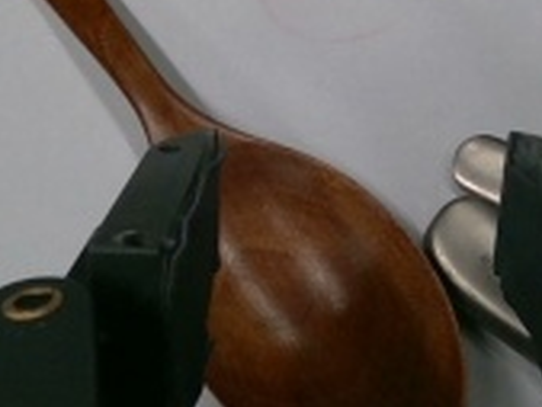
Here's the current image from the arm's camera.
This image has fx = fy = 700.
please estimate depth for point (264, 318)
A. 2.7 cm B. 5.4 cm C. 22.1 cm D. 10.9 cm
D.
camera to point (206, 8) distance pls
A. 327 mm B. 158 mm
B.
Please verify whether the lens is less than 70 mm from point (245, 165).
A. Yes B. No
B.
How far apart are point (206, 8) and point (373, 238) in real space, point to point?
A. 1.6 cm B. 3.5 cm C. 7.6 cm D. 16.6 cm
C.
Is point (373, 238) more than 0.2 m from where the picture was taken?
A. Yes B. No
B.
